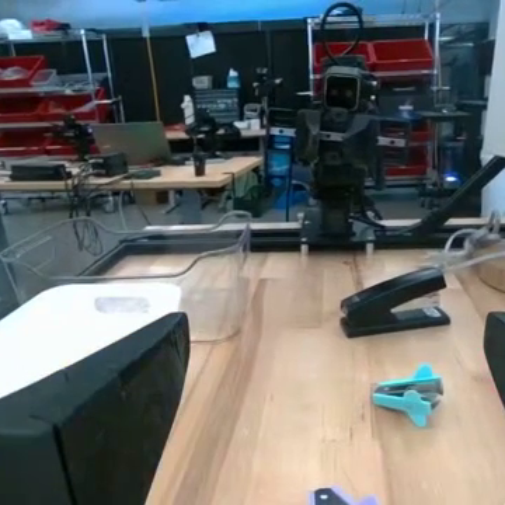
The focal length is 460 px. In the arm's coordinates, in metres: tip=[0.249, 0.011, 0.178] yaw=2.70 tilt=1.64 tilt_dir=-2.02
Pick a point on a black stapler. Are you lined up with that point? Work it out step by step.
Black stapler: pixel (399, 298)
Where the gripper would land if lowered vertically: below the picture
Offset right in the picture ≈ 0.092 m
Offset up in the picture ≈ 0.361 m
Picture right, in the arm's axes = (cos(yaw), sin(yaw)) = (cos(2.70), sin(2.70)) = (-0.904, 0.427)
Picture up, in the arm's axes = (-sin(yaw), cos(yaw)) = (-0.427, -0.904)
Move = offset right × picture right + offset up × picture up = 0.092 × (-0.904, 0.427) + 0.361 × (-0.427, -0.904) = (-0.237, -0.287) m
Target = tip + move = (0.249, 0.011) + (-0.237, -0.287) = (0.012, -0.276) m
Distance to move = √((-0.237)² + (-0.287)²) = 0.372 m
Lined up (within 0.02 m)? 0.372 ≥ 0.02, so no
